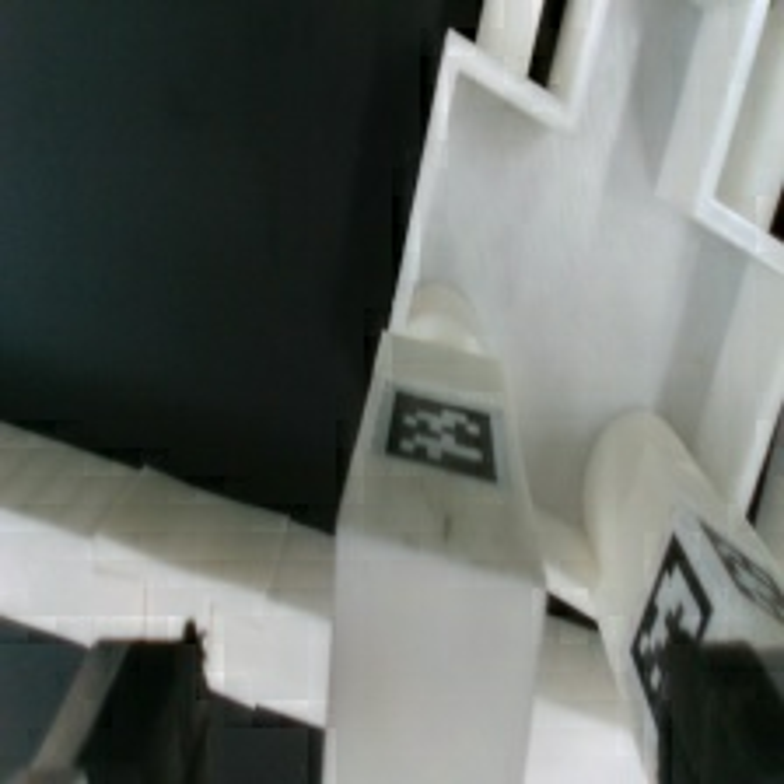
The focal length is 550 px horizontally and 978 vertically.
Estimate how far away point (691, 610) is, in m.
0.112
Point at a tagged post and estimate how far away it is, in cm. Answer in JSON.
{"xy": [439, 526], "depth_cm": 7.9}
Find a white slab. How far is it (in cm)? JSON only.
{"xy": [579, 246], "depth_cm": 16.8}
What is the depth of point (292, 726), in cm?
20.0
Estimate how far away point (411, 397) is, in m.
0.108
